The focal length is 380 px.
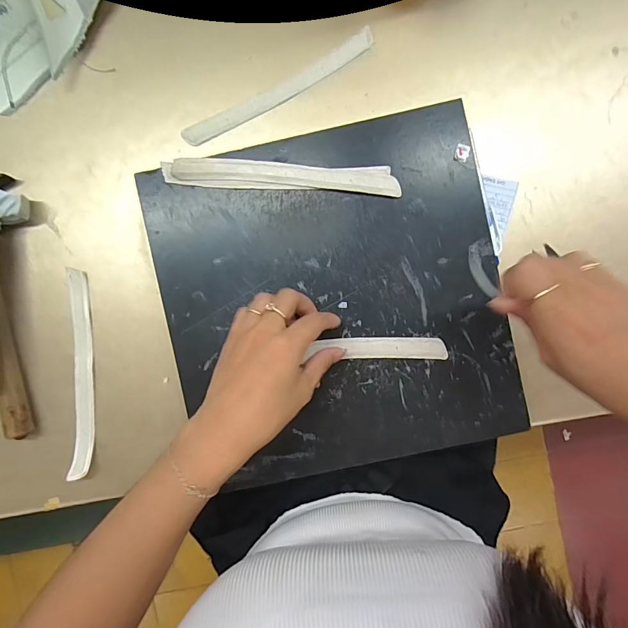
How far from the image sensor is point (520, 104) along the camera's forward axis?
36.1 cm

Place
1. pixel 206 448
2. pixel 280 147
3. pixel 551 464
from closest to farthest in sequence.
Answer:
pixel 206 448 < pixel 280 147 < pixel 551 464

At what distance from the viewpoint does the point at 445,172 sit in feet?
1.110

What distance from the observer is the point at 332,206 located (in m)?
0.344

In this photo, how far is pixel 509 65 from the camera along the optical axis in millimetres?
362

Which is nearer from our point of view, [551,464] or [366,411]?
[366,411]

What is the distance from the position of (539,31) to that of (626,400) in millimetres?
346

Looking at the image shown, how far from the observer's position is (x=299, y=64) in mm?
363

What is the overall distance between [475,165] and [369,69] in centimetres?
13.5

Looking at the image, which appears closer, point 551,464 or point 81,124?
point 81,124

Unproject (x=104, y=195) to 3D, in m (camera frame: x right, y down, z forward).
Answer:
(-0.203, -0.115, 0.370)

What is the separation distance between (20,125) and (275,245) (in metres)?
0.278

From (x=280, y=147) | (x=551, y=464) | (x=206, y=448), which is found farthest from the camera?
(x=551, y=464)

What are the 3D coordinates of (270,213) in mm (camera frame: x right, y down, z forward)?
(-39, -91, 345)

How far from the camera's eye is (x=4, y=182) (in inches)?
14.31

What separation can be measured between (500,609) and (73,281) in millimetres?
413

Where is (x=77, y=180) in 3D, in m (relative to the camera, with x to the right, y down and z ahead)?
(-0.229, -0.130, 0.371)

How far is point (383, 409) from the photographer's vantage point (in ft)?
1.141

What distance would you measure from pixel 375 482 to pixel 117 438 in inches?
9.98

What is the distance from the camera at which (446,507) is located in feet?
1.177

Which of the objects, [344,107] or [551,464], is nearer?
[344,107]

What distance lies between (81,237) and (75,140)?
0.305ft

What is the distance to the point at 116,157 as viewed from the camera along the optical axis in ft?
1.210
